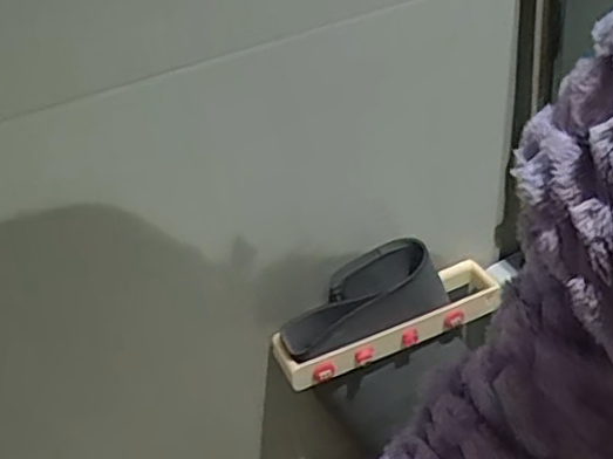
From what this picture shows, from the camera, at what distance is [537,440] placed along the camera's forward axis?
1.151 feet

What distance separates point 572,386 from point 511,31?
0.422 m

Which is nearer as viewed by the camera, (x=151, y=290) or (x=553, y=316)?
(x=553, y=316)

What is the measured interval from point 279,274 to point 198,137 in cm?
17.9

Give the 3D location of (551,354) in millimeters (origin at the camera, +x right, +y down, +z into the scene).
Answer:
(109, 56, 319)

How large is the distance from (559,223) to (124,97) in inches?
14.06

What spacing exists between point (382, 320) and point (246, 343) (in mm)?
153

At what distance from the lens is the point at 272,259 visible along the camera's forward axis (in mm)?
687

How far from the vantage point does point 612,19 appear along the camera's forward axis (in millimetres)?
263

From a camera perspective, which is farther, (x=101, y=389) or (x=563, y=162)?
(x=101, y=389)

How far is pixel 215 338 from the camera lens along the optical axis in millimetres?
745

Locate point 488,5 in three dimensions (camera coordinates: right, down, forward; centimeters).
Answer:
(15.6, -19.4, 61.3)

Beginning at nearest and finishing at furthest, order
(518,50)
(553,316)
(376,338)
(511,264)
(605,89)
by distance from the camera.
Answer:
(605,89), (553,316), (518,50), (376,338), (511,264)

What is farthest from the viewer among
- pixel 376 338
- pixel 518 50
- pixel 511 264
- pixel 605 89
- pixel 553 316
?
pixel 511 264

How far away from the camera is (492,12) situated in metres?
0.622

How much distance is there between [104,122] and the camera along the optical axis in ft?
1.800

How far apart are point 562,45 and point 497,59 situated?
0.181 ft

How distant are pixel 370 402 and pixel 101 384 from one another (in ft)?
0.977

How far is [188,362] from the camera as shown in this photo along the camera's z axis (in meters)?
0.756

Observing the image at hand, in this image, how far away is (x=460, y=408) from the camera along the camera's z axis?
39.1cm

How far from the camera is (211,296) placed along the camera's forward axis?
2.288 feet

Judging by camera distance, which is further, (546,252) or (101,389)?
(101,389)

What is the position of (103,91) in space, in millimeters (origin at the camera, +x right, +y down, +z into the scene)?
(-151, -102, 512)
